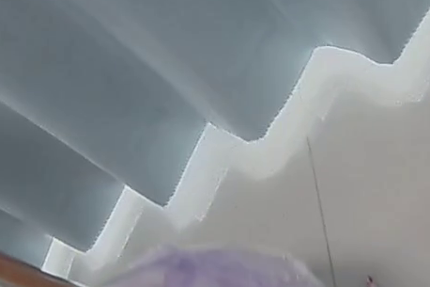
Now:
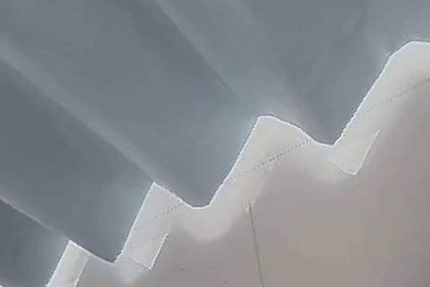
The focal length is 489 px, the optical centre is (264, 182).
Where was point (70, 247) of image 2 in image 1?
[125, 194]
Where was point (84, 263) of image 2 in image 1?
[139, 210]
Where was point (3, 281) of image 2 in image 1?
[56, 233]
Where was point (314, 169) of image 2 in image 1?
[376, 95]
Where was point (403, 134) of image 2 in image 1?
out of view
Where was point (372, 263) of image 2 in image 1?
out of view
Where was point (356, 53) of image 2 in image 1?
out of view
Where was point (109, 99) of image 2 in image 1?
[159, 15]
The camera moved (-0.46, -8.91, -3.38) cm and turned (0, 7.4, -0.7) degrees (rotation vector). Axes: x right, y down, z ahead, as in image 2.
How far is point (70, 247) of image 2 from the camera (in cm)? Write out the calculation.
Same point in image 1: (125, 194)
Lens distortion: too large to triangulate
Depth ≈ 84.5 cm
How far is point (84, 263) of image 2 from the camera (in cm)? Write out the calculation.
Same point in image 1: (139, 210)
Lens distortion: too large to triangulate
Depth ≈ 80.4 cm
